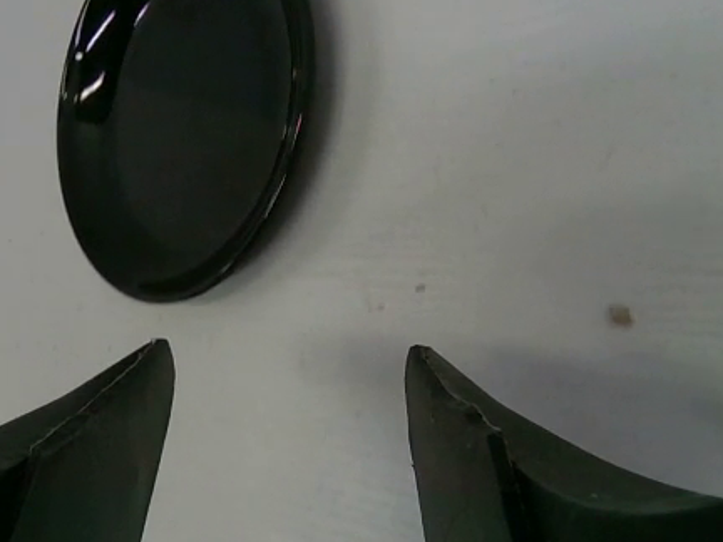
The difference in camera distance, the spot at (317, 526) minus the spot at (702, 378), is 6 cm.
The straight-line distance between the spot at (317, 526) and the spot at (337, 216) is 10 cm.
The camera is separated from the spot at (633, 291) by 16 cm.
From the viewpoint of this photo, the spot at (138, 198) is 26 cm away.
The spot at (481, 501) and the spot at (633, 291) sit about 9 cm from each other.
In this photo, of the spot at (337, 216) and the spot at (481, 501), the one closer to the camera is the spot at (481, 501).
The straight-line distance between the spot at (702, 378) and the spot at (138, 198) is 21 cm.
